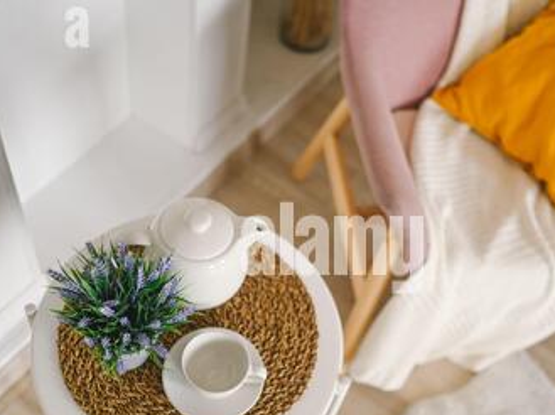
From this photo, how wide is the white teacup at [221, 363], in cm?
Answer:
9.4 cm
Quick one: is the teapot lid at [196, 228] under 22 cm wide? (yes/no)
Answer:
Yes
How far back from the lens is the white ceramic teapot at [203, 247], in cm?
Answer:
140.1 cm
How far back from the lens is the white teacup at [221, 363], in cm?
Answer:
147.3 cm
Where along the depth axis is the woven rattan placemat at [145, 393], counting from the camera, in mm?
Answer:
1470 mm
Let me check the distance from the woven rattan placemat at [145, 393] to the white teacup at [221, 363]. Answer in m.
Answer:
0.113 m
